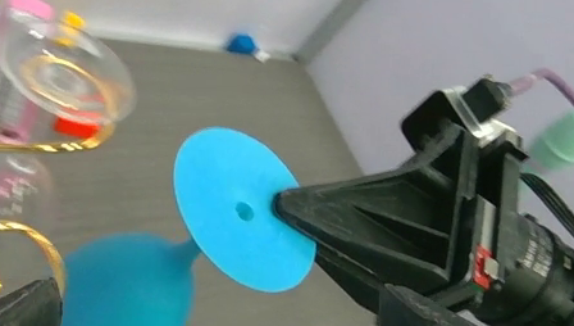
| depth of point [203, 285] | 26.2 inches |
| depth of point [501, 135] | 12.5 inches |
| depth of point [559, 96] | 33.1 inches |
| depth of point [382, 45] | 41.0 inches |
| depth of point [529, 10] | 34.3 inches |
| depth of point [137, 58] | 32.9 inches |
